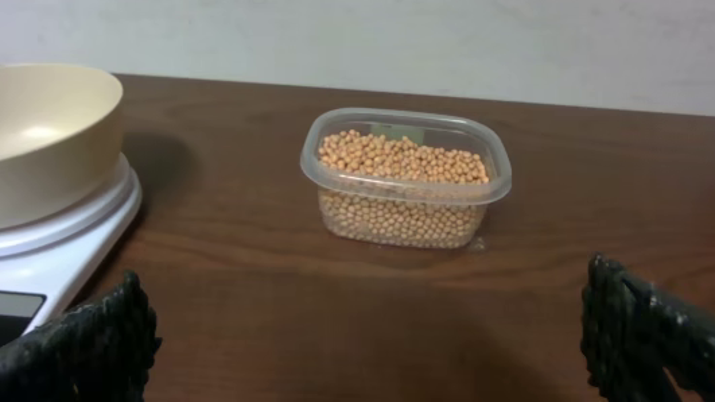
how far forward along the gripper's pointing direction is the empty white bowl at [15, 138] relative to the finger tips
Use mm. 268
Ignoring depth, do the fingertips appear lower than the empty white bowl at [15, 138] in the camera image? yes
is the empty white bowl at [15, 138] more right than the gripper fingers no
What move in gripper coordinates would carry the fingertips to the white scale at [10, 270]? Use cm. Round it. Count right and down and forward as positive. (-23, 11, 15)
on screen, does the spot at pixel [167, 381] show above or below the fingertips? below
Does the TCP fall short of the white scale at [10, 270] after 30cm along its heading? no
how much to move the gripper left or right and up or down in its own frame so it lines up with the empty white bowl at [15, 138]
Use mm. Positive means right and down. (-293, 67)
